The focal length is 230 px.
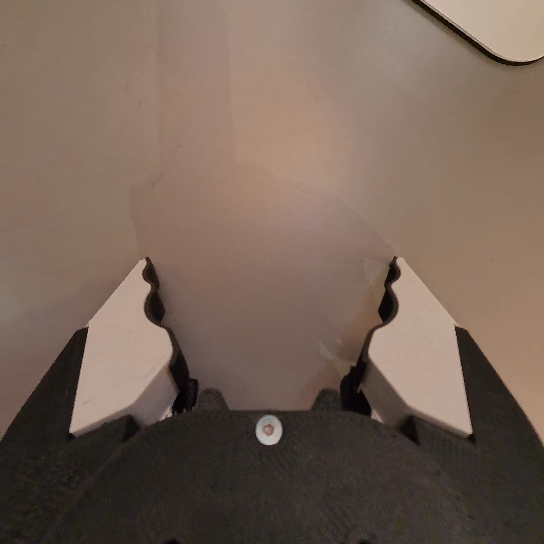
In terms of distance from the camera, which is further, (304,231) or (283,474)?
(304,231)

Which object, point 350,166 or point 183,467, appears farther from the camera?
point 350,166

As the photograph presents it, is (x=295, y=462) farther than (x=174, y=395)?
No

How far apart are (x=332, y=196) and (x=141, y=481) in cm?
15.3

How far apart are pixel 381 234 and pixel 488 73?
143mm

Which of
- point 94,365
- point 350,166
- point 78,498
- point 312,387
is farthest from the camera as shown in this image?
point 350,166

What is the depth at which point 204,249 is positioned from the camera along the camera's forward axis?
0.14m

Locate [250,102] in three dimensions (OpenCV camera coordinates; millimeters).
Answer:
(-15, -118, 160)

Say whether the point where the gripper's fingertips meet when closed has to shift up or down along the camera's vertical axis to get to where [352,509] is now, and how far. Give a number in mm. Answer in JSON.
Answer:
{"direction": "down", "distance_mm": 56}

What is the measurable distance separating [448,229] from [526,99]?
0.367 ft

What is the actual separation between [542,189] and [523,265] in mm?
53

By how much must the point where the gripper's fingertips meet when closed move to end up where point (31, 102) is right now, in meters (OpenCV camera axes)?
(-0.170, -0.104, 0.008)

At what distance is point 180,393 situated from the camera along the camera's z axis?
13.1 centimetres

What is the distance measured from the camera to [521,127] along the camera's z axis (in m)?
0.15

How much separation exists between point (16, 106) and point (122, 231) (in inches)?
4.82

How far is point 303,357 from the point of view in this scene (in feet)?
0.44

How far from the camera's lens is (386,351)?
71mm

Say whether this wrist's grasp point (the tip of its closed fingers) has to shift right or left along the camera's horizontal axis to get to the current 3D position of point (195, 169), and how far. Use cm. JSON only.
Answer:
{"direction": "left", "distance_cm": 5.2}

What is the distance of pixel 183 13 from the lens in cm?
17.0

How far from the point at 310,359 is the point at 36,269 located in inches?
7.04

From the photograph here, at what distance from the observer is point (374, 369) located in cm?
6.7

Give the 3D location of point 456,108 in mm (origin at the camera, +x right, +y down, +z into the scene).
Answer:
(127, -113, 157)

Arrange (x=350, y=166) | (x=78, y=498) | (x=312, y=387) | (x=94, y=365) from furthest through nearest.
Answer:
(x=350, y=166), (x=312, y=387), (x=94, y=365), (x=78, y=498)

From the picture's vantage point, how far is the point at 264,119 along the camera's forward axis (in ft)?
0.52

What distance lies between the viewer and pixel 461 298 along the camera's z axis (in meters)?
0.14

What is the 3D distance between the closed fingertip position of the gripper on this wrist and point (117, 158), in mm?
122

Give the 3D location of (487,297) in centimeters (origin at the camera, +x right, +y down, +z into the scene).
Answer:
(13.0, 1.6, 13.8)
